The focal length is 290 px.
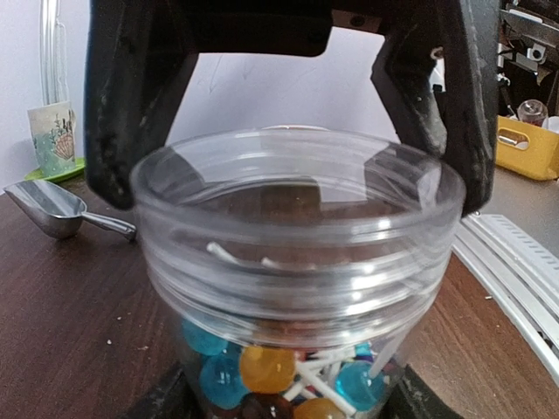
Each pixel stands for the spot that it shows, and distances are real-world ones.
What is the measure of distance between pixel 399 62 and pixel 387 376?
97mm

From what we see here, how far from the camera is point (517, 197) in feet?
1.312

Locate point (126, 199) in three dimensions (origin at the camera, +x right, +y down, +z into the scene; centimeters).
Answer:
(-2.9, -0.3, 4.7)

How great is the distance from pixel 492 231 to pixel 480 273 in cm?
10.3

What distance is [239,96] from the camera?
567 millimetres

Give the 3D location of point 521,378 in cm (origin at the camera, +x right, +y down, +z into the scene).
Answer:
(14.2, 9.7, 12.0)

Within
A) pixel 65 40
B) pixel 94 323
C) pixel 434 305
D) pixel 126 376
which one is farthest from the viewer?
pixel 65 40

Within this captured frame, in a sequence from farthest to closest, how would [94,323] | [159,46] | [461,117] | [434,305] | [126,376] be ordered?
[434,305], [94,323], [126,376], [159,46], [461,117]

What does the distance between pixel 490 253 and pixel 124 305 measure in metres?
0.329

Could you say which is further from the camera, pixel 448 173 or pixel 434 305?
pixel 434 305

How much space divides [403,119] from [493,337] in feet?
0.559

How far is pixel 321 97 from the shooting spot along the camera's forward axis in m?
0.578

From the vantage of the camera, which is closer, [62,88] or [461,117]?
[461,117]

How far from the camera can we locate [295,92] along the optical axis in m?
0.570

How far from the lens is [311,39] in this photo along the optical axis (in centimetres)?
9.8

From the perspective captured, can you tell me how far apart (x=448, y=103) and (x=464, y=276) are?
0.218 meters

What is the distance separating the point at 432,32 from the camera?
0.070 meters

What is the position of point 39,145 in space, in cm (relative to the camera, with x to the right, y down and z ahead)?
(-45.3, -13.4, 39.7)

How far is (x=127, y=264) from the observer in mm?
224

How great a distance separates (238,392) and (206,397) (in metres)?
0.011

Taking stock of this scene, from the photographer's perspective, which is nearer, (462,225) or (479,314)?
(479,314)

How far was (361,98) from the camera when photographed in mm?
584

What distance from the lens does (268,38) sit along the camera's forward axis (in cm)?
9.6
